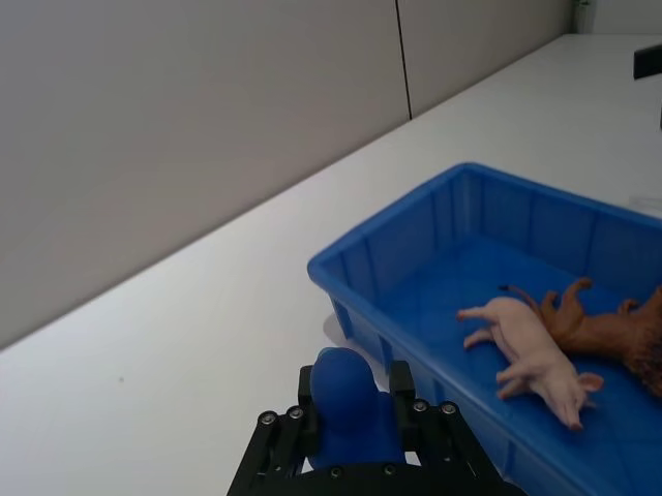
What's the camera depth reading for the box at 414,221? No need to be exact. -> 33 cm
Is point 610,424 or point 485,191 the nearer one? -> point 610,424
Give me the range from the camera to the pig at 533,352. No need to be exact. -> 24 cm
